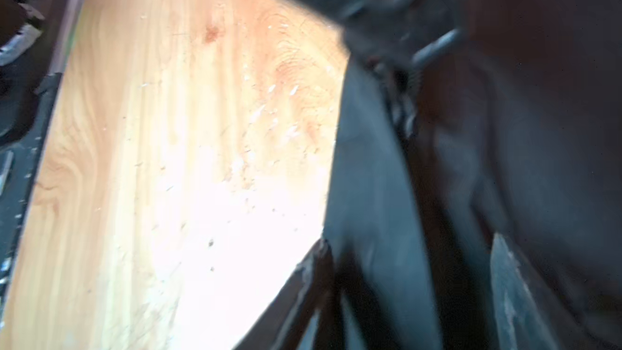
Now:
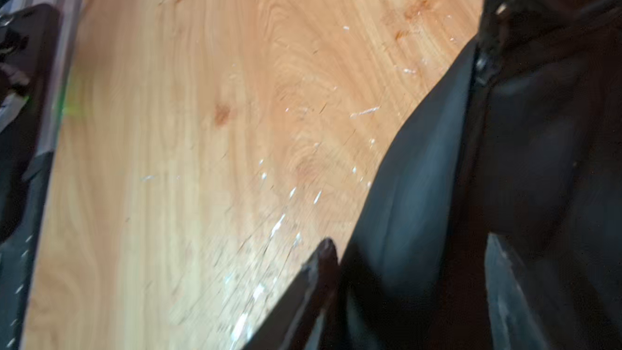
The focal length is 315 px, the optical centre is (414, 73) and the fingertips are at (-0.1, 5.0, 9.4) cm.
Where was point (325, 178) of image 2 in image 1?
[302, 75]
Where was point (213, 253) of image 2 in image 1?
[198, 137]
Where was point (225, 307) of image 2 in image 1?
[208, 178]
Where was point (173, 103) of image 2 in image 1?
[169, 28]
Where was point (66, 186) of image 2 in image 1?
[72, 97]
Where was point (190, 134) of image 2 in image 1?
[182, 50]
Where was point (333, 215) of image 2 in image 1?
[307, 103]
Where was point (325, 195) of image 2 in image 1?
[301, 88]
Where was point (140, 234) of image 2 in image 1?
[135, 127]
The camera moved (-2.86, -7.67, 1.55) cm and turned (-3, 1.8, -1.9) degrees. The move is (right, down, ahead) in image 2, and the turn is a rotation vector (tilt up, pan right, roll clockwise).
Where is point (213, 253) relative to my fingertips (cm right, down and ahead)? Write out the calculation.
Same point in image 1: (198, 137)
Lens distortion: small
Without the rotation = (198, 137) rotated by (3, -1.8, 1.9) degrees = (183, 114)
Parallax in y = 114 − 253 = -139 px
Pixels from centre = 114 − 73 = 41 px
Depth = (focal length × move down − pixels from centre × move ahead) ÷ parallax = (315 × (-7.67) − 41 × 1.55) ÷ (-139) = (-2416.05 − 63.55) ÷ (-139) = -2479.6 ÷ (-139) = 17.8 cm
Right of the camera ≈ -11.4 cm
Down from the camera ≈ 9.6 cm
From the fingertips = (right, down, depth) − fingertips = (-11.4, 9.6, 17.8) − (-0.1, 5.0, 9.4) = (-11.3, 4.6, 8.4) cm
Is that point where the fingertips would close? no
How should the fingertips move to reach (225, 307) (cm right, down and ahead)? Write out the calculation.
Same point in image 1: (208, 178)
Lens distortion: small
Without the rotation = (208, 178) rotated by (3, -1.8, 1.9) degrees = (194, 155)
Parallax in y = 155 − 307 = -152 px
Pixels from centre = 155 − 73 = 82 px
Depth = (focal length × move down − pixels from centre × move ahead) ÷ parallax = (315 × (-7.67) − 82 × 1.55) ÷ (-152) = (-2416.05 − 127.1) ÷ (-152) = -2543.15 ÷ (-152) = 16.7 cm
Right of the camera ≈ -10.0 cm
Down from the camera ≈ 11.6 cm
From the fingertips = (right, down, depth) − fingertips = (-10.0, 11.6, 16.7) − (-0.1, 5.0, 9.4) = (-9.9, 6.6, 7.3) cm
Is that point where the fingertips would close? no
